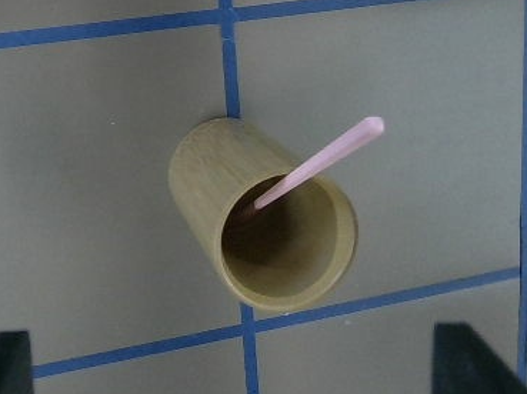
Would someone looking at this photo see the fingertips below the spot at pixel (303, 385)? no
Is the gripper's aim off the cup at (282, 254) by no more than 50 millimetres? no
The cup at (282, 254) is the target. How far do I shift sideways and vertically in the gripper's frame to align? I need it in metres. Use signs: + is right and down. 0.052, 0.066
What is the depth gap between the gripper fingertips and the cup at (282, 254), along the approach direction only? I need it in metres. 0.248
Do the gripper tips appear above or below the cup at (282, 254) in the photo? below
